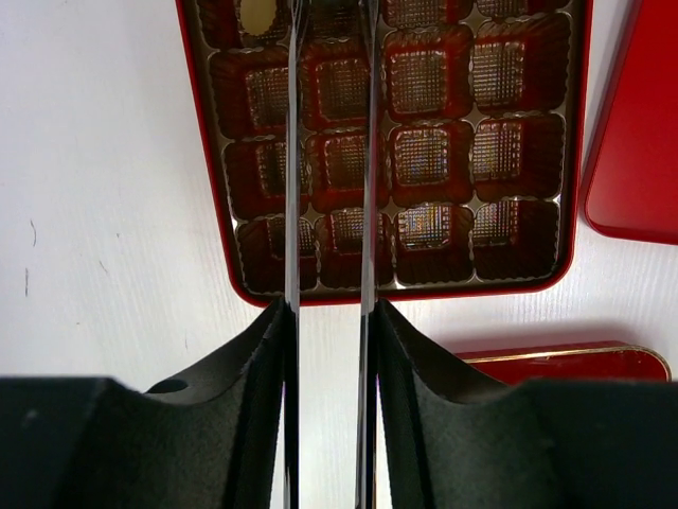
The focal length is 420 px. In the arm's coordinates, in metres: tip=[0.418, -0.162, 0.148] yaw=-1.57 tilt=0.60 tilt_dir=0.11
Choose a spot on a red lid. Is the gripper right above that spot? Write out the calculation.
Red lid: pixel (631, 202)
Going straight down, the gripper lands at: (344, 245)
Error right in the picture ≈ 0.173 m
Error up in the picture ≈ 0.022 m
Picture right, in the arm's axes = (cos(yaw), sin(yaw)) = (cos(-1.57), sin(-1.57)) = (0.001, -1.000)
Picture up, in the arm's axes = (-sin(yaw), cos(yaw)) = (1.000, 0.001)
Move = error right × picture right + error up × picture up = 0.173 × (0.001, -1.000) + 0.022 × (1.000, 0.001) = (0.022, -0.173) m
New position = tip + move = (0.418, -0.162) + (0.022, -0.173) = (0.440, -0.335) m
Distance to move = √(0.022² + (-0.173)²) = 0.174 m
Lined up (within 0.02 m)? 0.174 ≥ 0.02, so no
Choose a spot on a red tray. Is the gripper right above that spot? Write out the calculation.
Red tray: pixel (483, 76)
Going straight down, the gripper lands at: (344, 245)
Error right in the picture ≈ 0.067 m
Error up in the picture ≈ 0.087 m
Picture right, in the arm's axes = (cos(yaw), sin(yaw)) = (cos(-1.57), sin(-1.57)) = (0.001, -1.000)
Picture up, in the arm's axes = (-sin(yaw), cos(yaw)) = (1.000, 0.001)
Move = error right × picture right + error up × picture up = 0.067 × (0.001, -1.000) + 0.087 × (1.000, 0.001) = (0.087, -0.067) m
New position = tip + move = (0.418, -0.162) + (0.087, -0.067) = (0.505, -0.229) m
Distance to move = √(0.087² + (-0.067)²) = 0.110 m
Lined up (within 0.02 m)? 0.110 ≥ 0.02, so no
